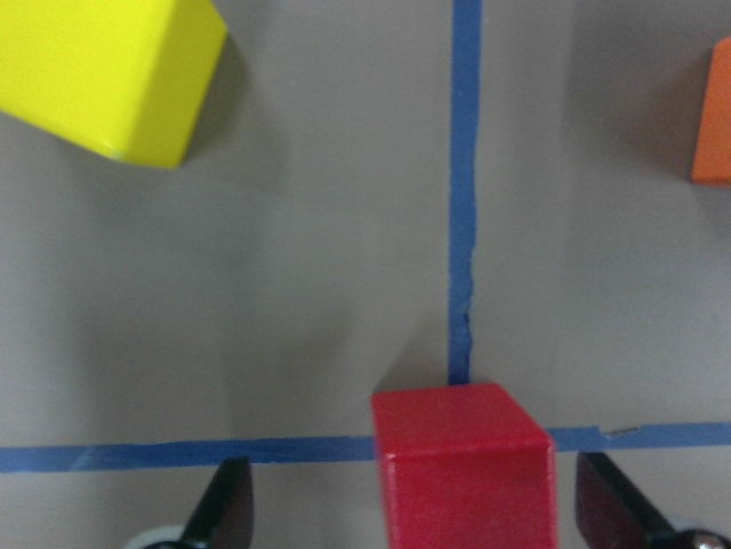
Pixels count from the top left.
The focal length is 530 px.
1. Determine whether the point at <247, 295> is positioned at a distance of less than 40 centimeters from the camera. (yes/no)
yes
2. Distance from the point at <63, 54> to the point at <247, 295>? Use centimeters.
9.2 centimeters
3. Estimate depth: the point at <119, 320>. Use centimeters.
The point at <119, 320> sits about 18.5 centimeters away.
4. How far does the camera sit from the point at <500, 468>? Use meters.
I'd say 0.155 meters.
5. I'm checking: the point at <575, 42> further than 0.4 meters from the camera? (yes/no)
no
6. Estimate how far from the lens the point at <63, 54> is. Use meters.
It's about 0.120 meters away.
